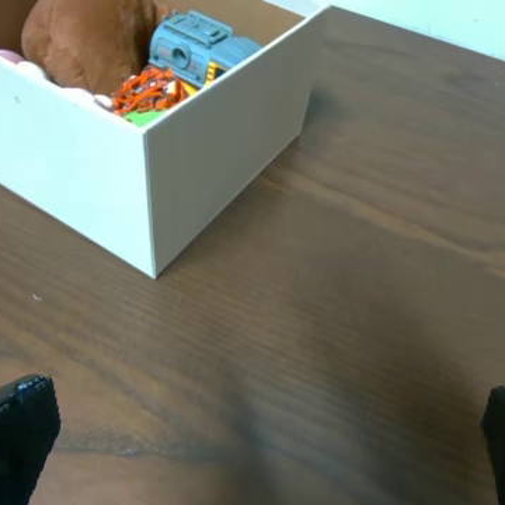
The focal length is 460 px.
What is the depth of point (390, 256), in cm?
30.1
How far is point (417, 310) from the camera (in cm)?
27.6
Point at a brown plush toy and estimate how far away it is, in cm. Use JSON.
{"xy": [84, 35], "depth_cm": 28.9}
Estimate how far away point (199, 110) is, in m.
0.21
